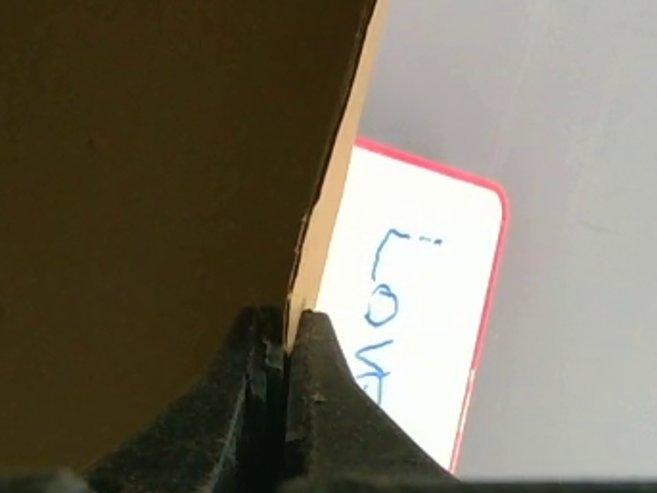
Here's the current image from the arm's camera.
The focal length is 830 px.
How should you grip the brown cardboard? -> Pinch its edge gently, without crushing it.
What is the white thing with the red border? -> It looks like a small whiteboard or card with blue handwriting on it.
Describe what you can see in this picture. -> A large brown cardboard piece fills the left side next to your dark gripper, partly covering a white, red-edged board with blue handwriting on a grey surface.
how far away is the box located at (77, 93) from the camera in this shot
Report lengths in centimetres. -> 15.7 cm.
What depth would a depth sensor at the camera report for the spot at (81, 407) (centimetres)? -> 16.7 cm.
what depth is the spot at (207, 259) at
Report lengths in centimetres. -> 16.2 cm.
